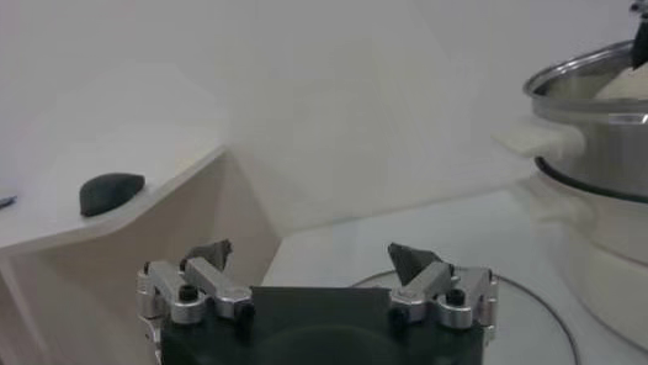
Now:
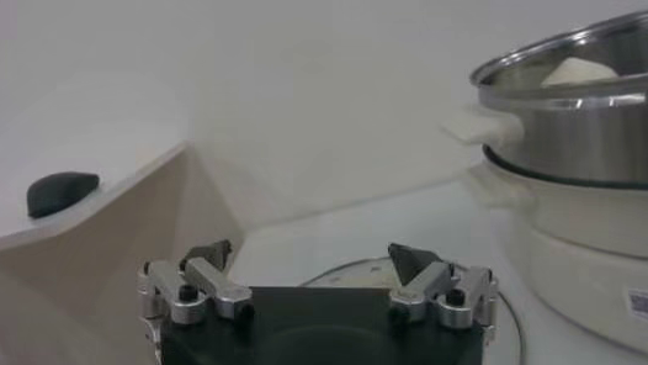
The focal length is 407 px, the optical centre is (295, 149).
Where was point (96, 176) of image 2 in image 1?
[142, 178]
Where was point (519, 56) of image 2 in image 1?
[575, 64]
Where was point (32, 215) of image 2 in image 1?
[85, 213]
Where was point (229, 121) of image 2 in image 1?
[268, 125]
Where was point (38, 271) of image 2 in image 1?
[80, 267]
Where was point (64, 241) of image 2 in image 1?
[106, 238]
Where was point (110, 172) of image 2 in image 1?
[153, 173]
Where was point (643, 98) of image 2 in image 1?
out of view
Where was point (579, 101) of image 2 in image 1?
[645, 116]
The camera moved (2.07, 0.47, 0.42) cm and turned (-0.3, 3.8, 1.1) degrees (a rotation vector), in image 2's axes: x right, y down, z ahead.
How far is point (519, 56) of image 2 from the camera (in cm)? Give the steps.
Match in image 1: (575, 64)
Lens distortion: small
With the camera's turn undone = (575, 64) rotated by (0.3, -3.8, -1.1) degrees = (536, 60)
Shift in x = 536 - 519 = 17 px
Pixels from centre = 536 - 295 = 241 px
Depth = (focal length * move right - pixels from centre * move ahead) / shift = (407 * 2.07 - 241 * 0.42) / 17 = (842.49 - 101.22) / 17 = 741.27 / 17 = 43.6 cm
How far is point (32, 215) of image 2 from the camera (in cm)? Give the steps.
Match in image 1: (85, 213)
Lens distortion: small
With the camera's turn undone = (85, 213) rotated by (0.3, -3.8, -1.1) degrees = (51, 218)
Shift in x = 51 - 32 = 19 px
Pixels from centre = 51 - 295 = -244 px
Depth = (focal length * move right - pixels from centre * move ahead) / shift = (407 * 2.07 - (-244) * 0.42) / 19 = (842.49 - (-102.48)) / 19 = 944.97 / 19 = 49.7 cm
